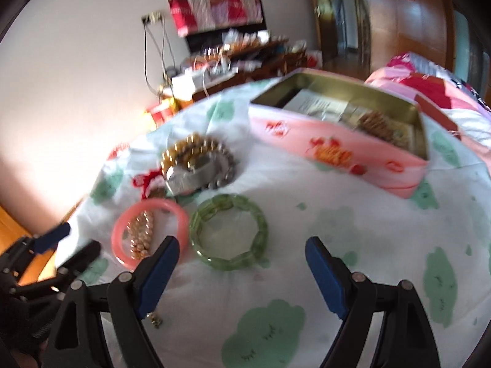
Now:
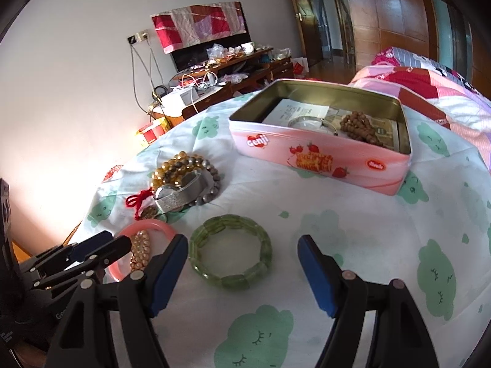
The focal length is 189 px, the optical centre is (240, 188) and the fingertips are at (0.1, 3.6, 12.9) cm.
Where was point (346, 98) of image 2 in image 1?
[364, 97]
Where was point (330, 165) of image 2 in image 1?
[349, 161]
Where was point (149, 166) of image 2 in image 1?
[159, 146]
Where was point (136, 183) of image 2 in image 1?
[144, 163]
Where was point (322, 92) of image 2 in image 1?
[340, 87]
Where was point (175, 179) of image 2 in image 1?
[187, 161]
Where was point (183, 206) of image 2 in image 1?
[195, 189]
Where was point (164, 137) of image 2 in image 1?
[177, 117]
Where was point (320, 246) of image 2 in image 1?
[330, 248]
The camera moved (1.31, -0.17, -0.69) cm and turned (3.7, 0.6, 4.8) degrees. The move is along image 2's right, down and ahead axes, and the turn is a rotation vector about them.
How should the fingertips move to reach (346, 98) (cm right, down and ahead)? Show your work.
Same point in image 1: (364, 97)
Lens distortion: too large to triangulate
Depth ≈ 22.9 cm
Right of the camera ≈ 16.1 cm
Down from the camera ≈ -13.5 cm
From the fingertips = (right, down, depth) - fingertips = (16.1, -13.5, 22.9) - (0.1, 3.6, 12.9) = (16.0, -17.1, 10.0) cm
Would closing now pinch that exact spot? no
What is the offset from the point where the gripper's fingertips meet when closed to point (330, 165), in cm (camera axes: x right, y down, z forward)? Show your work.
Same point in image 1: (349, 161)
Lens distortion: too large to triangulate
Depth ≈ 16.4 cm
Right of the camera ≈ 8.5 cm
Down from the camera ≈ -2.1 cm
From the fingertips = (right, down, depth) - fingertips = (8.5, -2.1, 16.4) - (0.1, 3.6, 12.9) = (8.4, -5.7, 3.5) cm
Would closing now pinch that exact spot? no
